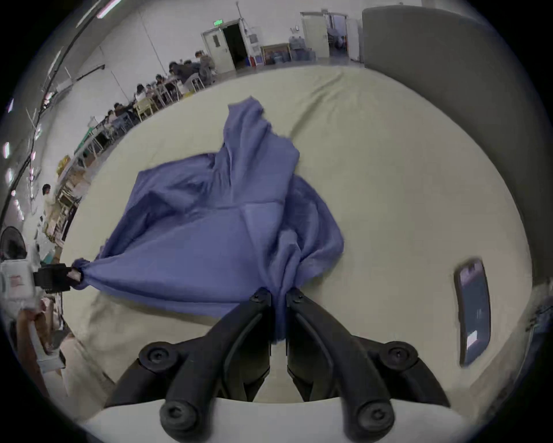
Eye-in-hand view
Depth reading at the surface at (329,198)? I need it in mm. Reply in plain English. Relative to the camera, the surface at (329,198) sits at a depth of 210mm.
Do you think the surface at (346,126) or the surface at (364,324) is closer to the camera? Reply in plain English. Comparing the surface at (346,126) and the surface at (364,324), the smaller distance from the camera belongs to the surface at (364,324).
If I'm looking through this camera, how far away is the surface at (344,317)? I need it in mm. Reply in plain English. In camera coordinates, the surface at (344,317) has a depth of 148mm.
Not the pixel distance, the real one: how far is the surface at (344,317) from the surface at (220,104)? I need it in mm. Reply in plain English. The direct distance between the surface at (344,317) and the surface at (220,104) works out to 691mm.
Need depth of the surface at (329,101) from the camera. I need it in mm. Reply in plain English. Measured from the camera, the surface at (329,101) is 360mm away.
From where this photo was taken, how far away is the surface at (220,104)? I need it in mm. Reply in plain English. Seen from the camera, the surface at (220,104) lies at a depth of 485mm.
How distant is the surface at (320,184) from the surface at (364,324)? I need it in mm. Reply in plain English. Going straight from the surface at (364,324) to the surface at (320,184) covers 188mm.
